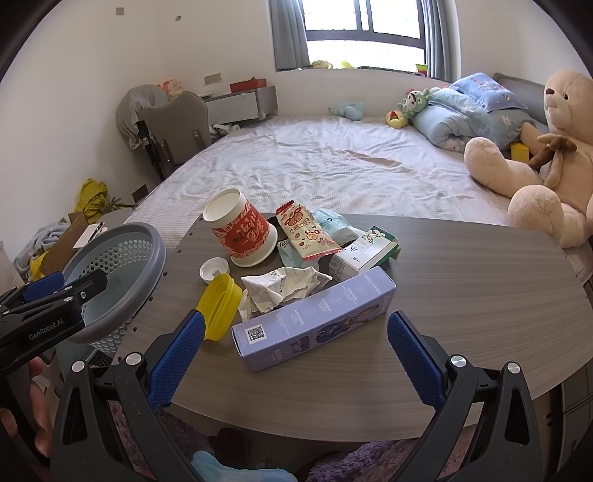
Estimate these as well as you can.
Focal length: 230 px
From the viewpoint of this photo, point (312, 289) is 20.5 centimetres away.
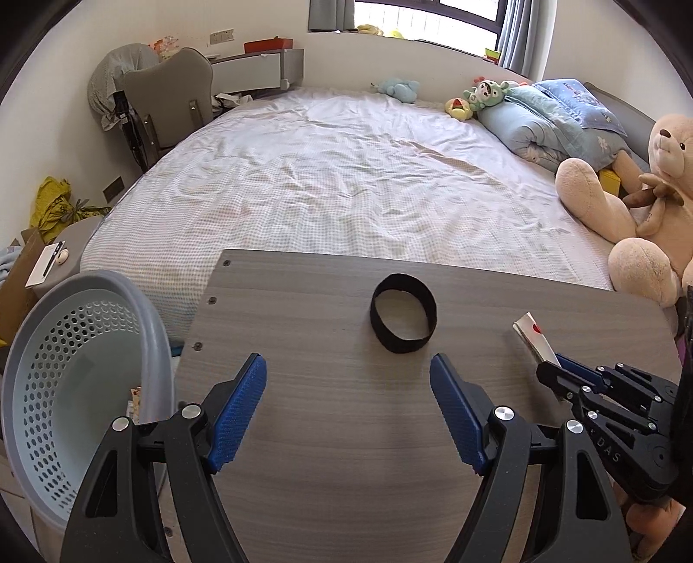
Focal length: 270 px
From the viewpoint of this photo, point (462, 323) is 20.7 centimetres away.
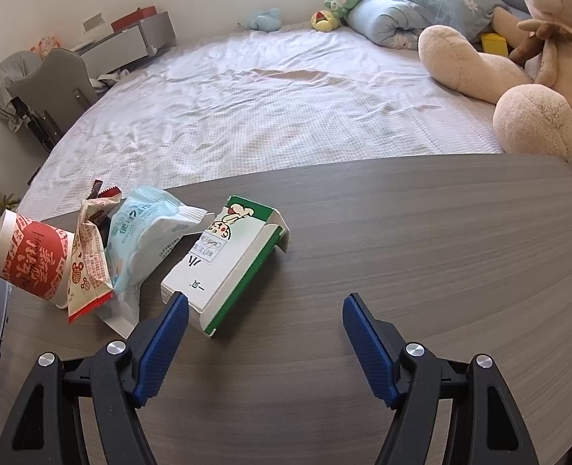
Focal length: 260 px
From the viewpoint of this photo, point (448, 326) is 13.4 centimetres away.
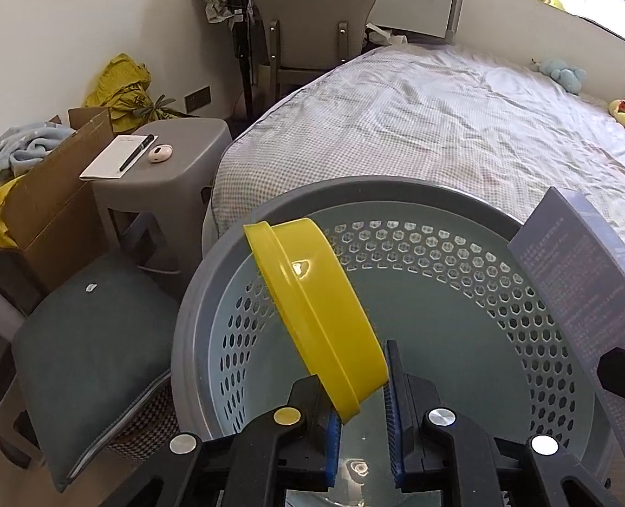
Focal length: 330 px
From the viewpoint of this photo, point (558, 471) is 4.5 centimetres away.
